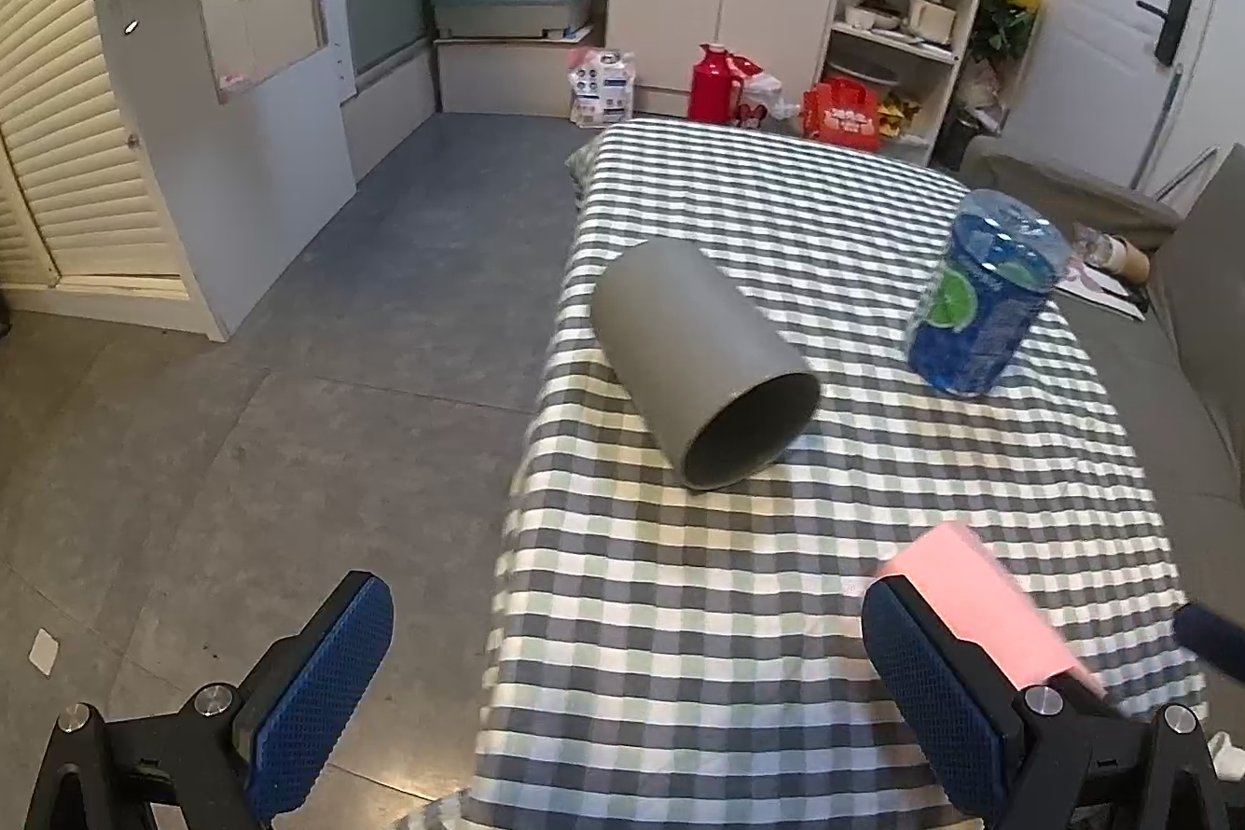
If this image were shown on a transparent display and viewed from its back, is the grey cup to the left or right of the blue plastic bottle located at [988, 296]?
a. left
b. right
b. right

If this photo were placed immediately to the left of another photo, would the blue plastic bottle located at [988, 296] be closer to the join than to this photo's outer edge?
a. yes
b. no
a. yes

